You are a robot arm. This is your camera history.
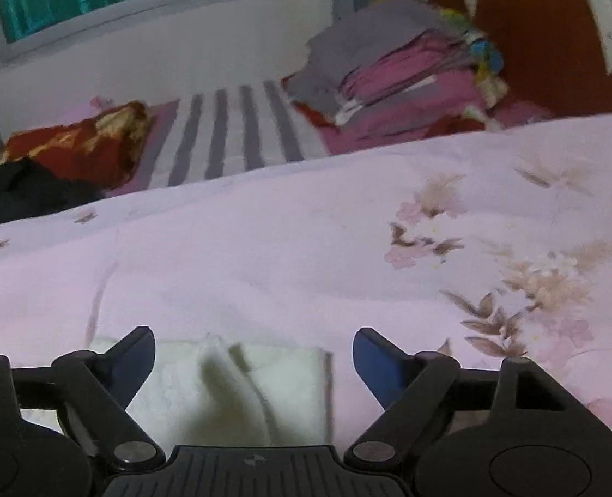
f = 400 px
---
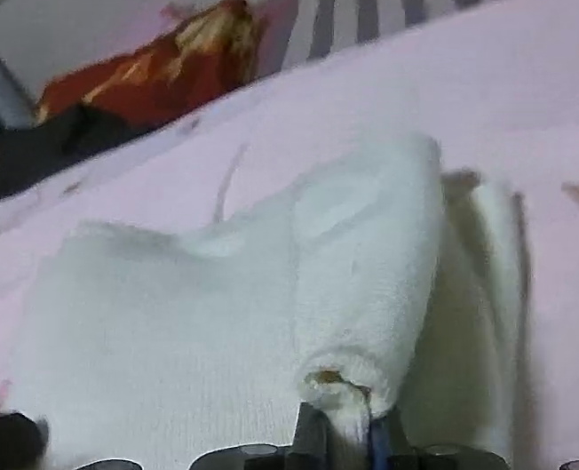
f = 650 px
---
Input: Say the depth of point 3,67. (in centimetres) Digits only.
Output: 189.4
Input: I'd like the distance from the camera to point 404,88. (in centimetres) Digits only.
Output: 37.0
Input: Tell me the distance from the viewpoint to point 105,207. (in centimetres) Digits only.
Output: 42.1
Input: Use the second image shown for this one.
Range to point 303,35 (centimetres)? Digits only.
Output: 138.1
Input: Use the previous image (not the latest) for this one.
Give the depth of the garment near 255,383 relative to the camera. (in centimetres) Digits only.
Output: 19.1
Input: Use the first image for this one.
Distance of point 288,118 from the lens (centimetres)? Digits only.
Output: 120.0
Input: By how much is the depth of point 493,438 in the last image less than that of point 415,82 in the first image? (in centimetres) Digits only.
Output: 88.8
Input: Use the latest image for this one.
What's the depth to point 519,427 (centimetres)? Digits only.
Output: 18.5
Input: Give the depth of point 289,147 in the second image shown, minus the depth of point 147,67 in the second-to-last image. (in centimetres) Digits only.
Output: -111.8
